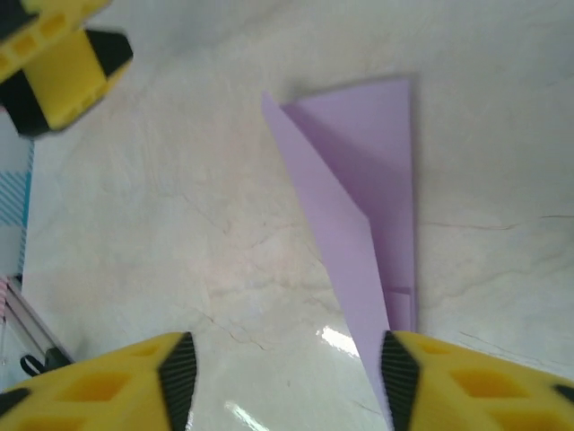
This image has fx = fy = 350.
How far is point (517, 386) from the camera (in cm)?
6.4
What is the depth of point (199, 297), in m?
0.27
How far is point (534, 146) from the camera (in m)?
0.14
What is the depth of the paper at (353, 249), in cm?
19.1
